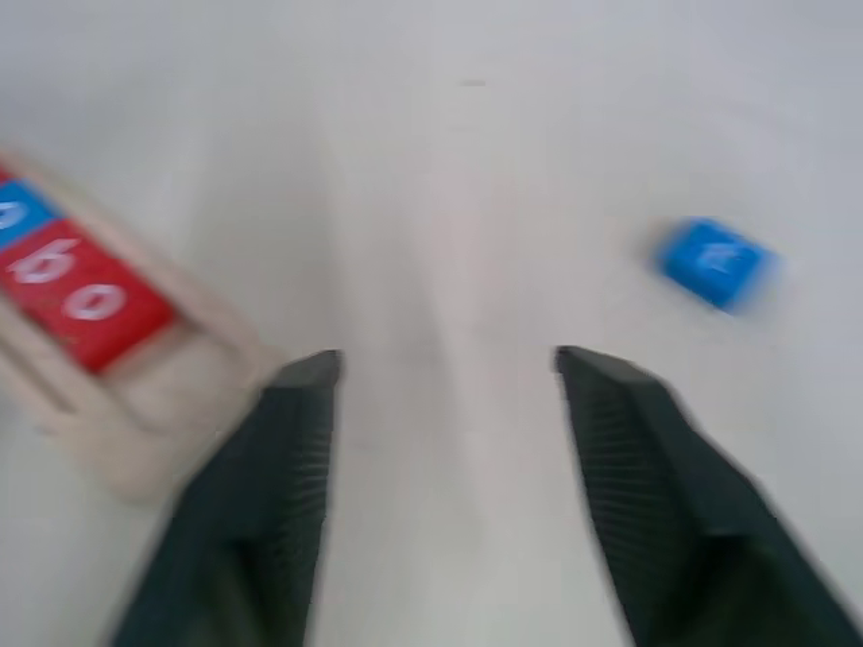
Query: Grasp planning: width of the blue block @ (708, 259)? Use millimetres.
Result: 31 mm
